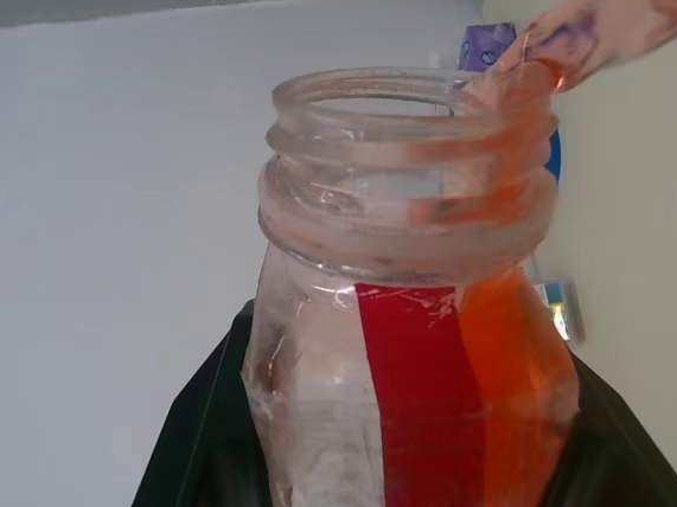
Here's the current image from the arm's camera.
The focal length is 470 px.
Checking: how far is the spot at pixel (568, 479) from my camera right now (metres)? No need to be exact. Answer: Looking through the camera, the spot at pixel (568, 479) is about 0.06 m away.
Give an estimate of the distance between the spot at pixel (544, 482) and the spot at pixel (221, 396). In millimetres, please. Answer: The 3D distance between the spot at pixel (544, 482) and the spot at pixel (221, 396) comes to 47 mm.
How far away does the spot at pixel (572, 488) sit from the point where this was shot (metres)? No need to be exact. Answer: Along the camera's viewing axis, the spot at pixel (572, 488) is 0.06 m out.
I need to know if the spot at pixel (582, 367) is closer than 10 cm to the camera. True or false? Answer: True.
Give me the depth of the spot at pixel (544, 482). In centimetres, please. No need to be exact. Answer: Seen from the camera, the spot at pixel (544, 482) lies at a depth of 6 cm.
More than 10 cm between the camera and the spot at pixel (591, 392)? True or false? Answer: False.
